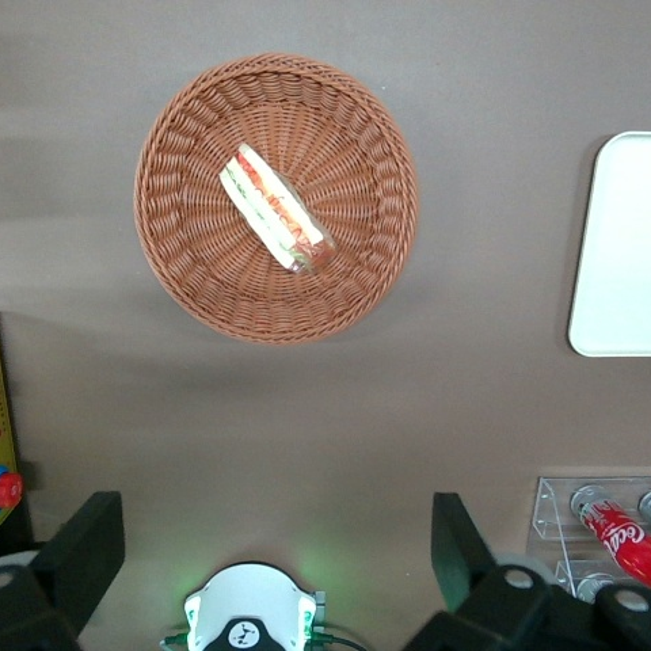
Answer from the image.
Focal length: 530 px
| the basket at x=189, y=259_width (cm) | 29.2 |
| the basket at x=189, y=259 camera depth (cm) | 59.3 |
